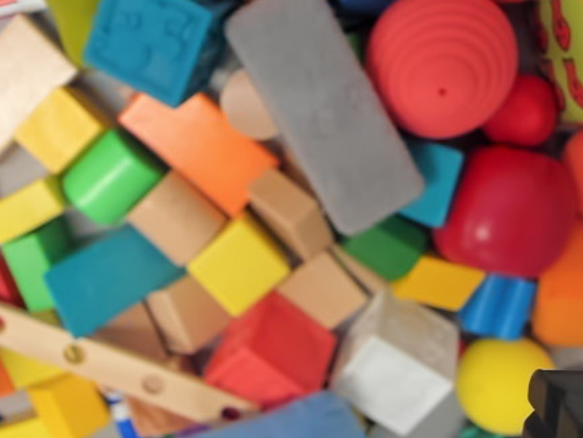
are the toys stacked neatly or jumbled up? jumbled up
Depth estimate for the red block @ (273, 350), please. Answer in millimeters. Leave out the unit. 410
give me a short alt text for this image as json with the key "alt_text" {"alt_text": "a colourful pile of toy blocks, balls and other playthings, slightly blurry"}
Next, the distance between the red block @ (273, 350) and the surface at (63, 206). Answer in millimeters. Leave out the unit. 150
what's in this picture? a blurry close-up of lots of colourful toy blocks in a messy pile, with a long grey block, a wooden strip with holes, some red and yellow round things, and part of a dark gripper in the bottom right corner.
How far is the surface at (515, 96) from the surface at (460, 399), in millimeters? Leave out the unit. 194
